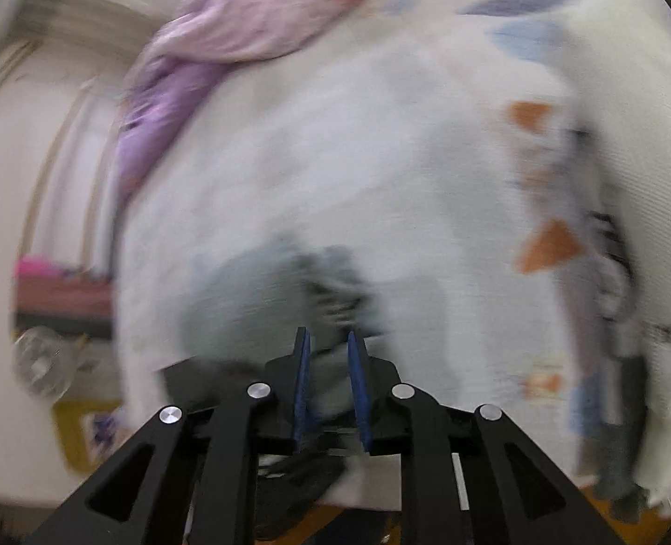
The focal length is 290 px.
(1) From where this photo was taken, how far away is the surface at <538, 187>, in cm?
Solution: 21.9 centimetres
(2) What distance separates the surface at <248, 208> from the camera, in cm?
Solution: 46.8 centimetres
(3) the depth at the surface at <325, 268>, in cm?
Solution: 34.8 centimetres
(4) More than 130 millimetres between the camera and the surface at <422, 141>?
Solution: yes
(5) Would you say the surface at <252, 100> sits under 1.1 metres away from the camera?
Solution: yes
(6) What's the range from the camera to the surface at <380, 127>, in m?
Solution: 0.332 metres
